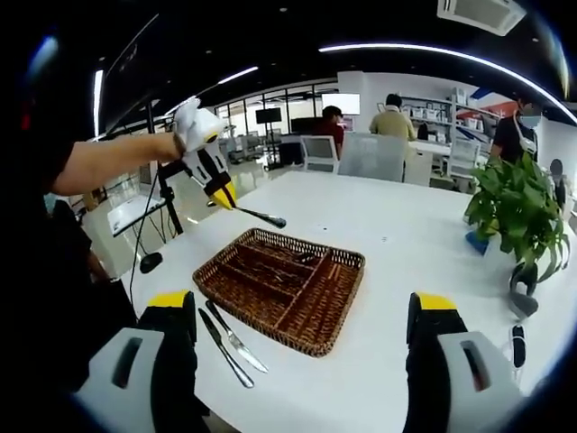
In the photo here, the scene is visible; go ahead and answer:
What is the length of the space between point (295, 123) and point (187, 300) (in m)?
5.523

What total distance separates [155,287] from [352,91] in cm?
562.1

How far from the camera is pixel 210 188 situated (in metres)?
0.303

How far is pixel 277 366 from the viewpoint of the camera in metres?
0.248

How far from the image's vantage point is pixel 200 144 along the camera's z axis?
26.0 centimetres

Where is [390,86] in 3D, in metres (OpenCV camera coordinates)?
(2.380, -3.218, 3.702)

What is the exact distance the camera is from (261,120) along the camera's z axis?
4.064 m

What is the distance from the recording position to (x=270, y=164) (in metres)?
4.776

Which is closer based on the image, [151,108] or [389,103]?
[151,108]

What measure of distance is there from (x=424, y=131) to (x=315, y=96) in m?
3.376

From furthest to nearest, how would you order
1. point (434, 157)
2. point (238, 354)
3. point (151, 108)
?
point (434, 157) > point (151, 108) > point (238, 354)

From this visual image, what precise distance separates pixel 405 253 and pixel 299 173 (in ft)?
2.975

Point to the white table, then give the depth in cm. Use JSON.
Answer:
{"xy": [406, 262], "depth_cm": 44.2}

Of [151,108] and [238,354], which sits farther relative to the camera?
[151,108]

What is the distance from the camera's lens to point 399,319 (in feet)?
0.981

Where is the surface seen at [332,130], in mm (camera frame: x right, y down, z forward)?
(411, -981, 2148)

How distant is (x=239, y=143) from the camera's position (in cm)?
555.7

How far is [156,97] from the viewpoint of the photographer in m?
3.611

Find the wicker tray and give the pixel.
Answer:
(287, 289)
